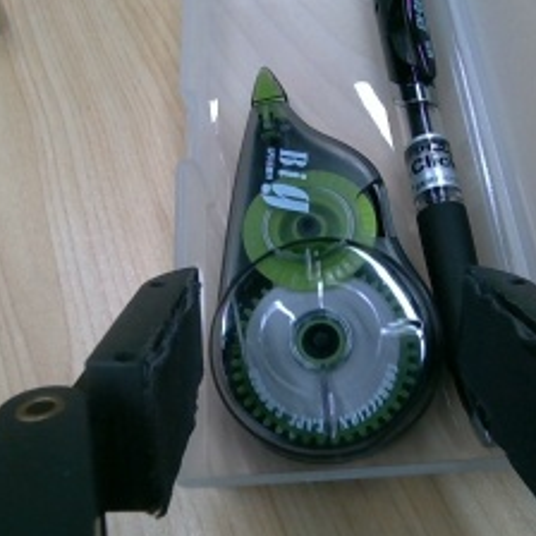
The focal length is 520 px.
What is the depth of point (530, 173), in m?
0.136
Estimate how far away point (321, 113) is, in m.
0.151
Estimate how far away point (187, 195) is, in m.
0.146
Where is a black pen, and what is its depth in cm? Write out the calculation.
Location: (446, 195)
Opposite edges: (410, 174), (454, 165)
Size in pixels = sqrt((454 - 410)^2 + (174 - 165)^2) = 45 px
Real size: about 1.1 cm
Depth = focal length * real size / size in pixels = 520 * 1.1 / 45 = 12.7 cm
